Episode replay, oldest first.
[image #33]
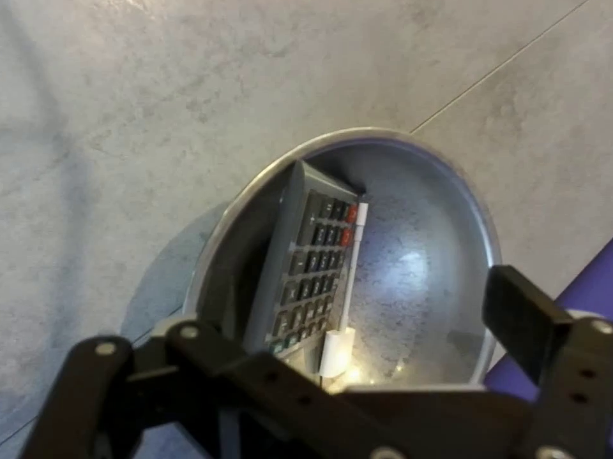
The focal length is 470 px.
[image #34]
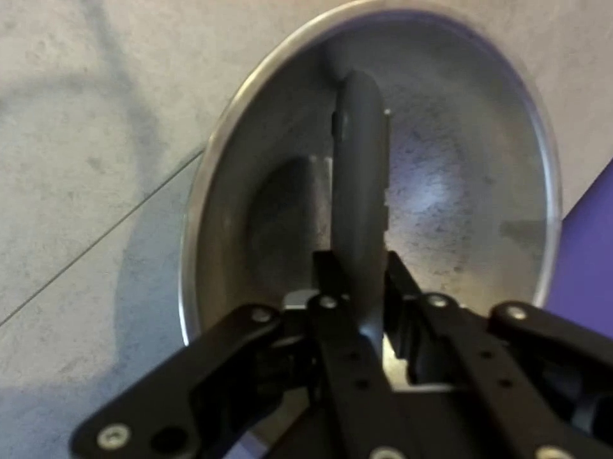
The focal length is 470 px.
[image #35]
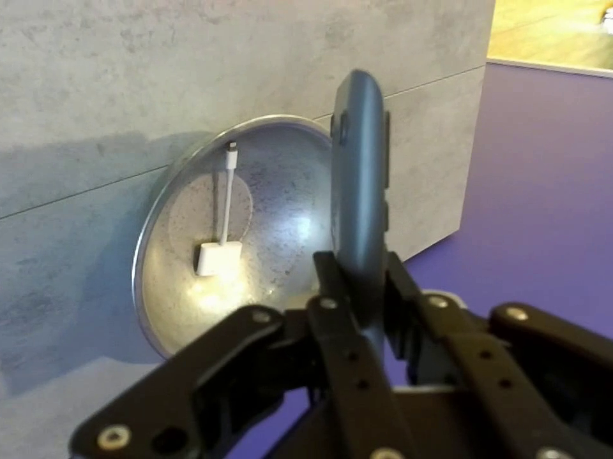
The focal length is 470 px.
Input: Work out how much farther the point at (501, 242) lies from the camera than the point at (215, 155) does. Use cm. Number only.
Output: 31.7
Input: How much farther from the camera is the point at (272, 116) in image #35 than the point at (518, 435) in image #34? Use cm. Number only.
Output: 26.1
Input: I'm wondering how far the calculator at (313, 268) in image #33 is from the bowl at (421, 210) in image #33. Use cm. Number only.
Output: 8.7
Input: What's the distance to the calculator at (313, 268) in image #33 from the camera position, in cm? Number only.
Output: 24.2
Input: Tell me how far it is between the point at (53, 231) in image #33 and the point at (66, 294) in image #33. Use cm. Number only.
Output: 3.3
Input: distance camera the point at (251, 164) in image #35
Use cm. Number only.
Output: 38.5
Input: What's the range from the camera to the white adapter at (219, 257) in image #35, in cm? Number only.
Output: 39.7
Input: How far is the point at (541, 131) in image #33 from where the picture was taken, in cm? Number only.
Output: 42.0
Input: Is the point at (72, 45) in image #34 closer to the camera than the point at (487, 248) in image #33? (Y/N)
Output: Y
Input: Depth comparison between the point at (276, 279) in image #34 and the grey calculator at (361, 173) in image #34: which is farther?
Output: point at (276, 279) in image #34
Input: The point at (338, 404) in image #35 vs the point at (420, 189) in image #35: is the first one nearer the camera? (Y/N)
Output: Y
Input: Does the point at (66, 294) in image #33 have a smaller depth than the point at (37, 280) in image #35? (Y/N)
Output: Y
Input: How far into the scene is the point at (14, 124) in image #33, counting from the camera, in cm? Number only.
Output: 21.2
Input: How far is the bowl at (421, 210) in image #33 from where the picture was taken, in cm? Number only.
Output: 29.0
